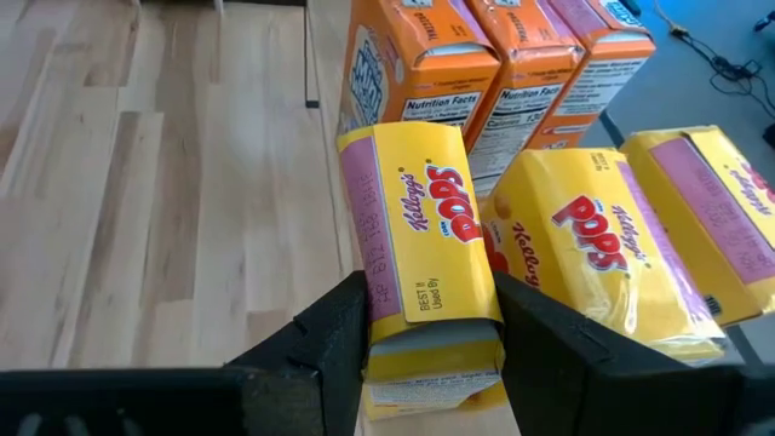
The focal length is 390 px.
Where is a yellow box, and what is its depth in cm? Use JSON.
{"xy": [434, 362], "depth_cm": 9.1}
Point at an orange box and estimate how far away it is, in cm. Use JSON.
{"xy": [420, 61], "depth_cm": 14.8}
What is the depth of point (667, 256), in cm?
11.6
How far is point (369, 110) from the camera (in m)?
0.197
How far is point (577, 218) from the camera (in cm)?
11.5
